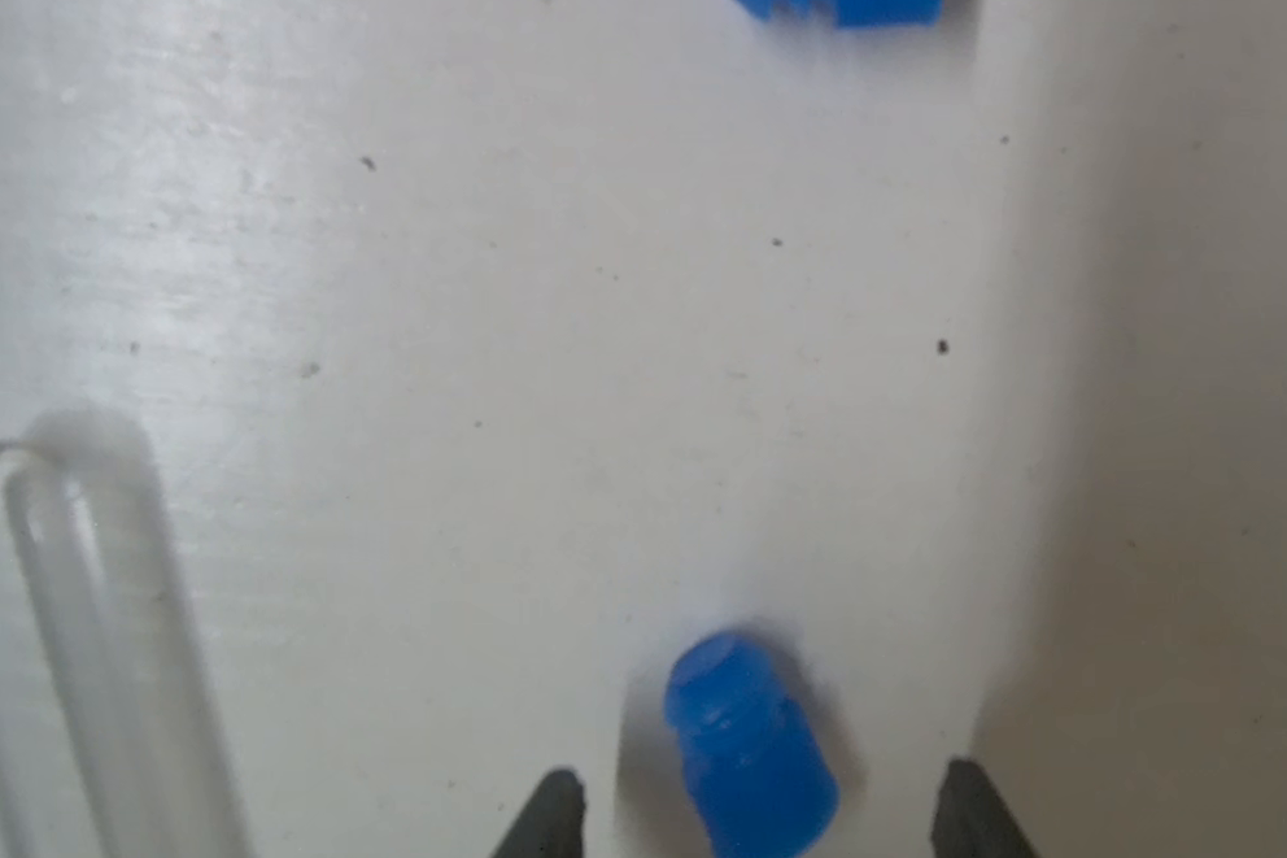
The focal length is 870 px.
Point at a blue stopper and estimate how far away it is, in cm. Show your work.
Location: (749, 761)
Edge pixels: (681, 777), (811, 724)
Apparent span = sqrt((811 - 681)^2 + (777 - 724)^2) = 140 px
Actual span ≈ 1.6 cm
Distance from the camera = focal length * actual span / apparent span = 870 * 1.6 / 140 = 9.9 cm
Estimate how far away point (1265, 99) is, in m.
0.106
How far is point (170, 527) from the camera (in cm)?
10.0
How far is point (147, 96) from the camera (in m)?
0.091
